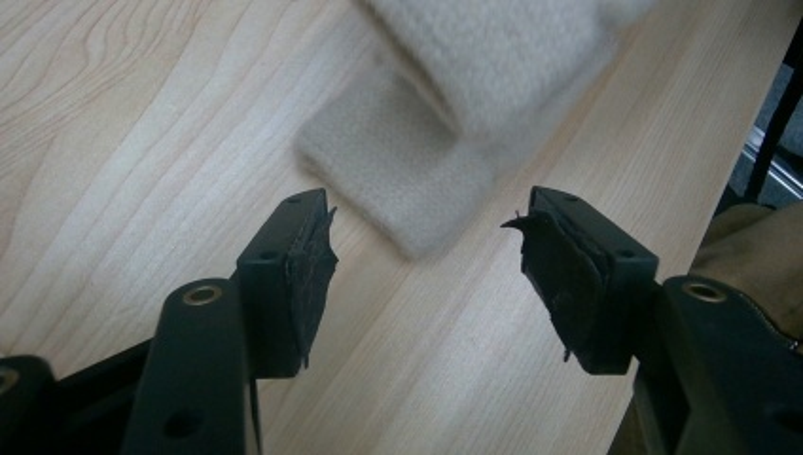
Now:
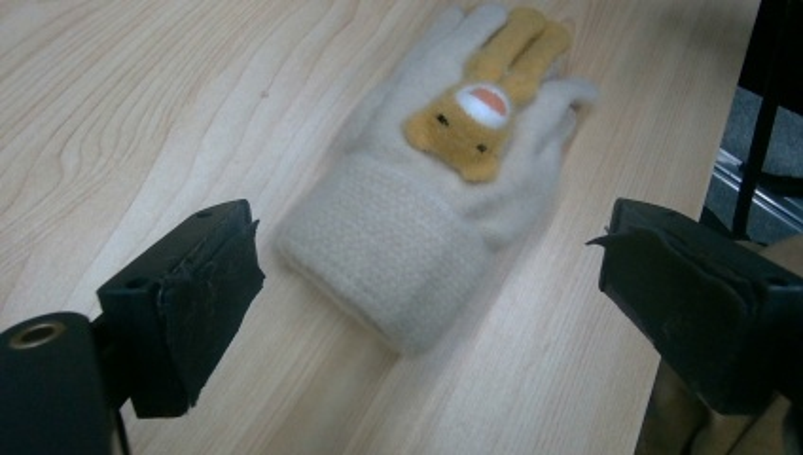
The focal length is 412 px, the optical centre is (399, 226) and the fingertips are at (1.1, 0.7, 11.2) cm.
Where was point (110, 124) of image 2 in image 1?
[136, 14]
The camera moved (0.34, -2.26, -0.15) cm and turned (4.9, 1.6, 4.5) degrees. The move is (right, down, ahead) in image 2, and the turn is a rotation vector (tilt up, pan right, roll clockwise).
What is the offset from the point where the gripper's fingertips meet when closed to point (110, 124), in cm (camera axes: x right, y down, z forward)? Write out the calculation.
In image 1: (136, 14)
Lens distortion: small
With the camera's turn undone = (136, 14) rotated by (-4.9, -1.6, -4.5) degrees = (115, 74)
Parallax in y = 74 − 124 = -50 px
Pixels from centre = 74 − 226 = -152 px
Depth = (focal length × move down − pixels from centre × move ahead) / parallax = (412 × (-2.26) − (-152) × (-0.15)) / (-50) = (-931.12 − 22.8) / (-50) = -953.92 / (-50) = 19.1 cm
Right of the camera ≈ -13.6 cm
Down from the camera ≈ -4.8 cm
From the fingertips = (right, down, depth) − fingertips = (-13.6, -4.8, 19.1) − (1.1, 0.7, 11.2) = (-14.7, -5.5, 7.9) cm
If I closed now, would that point be between the fingertips? no
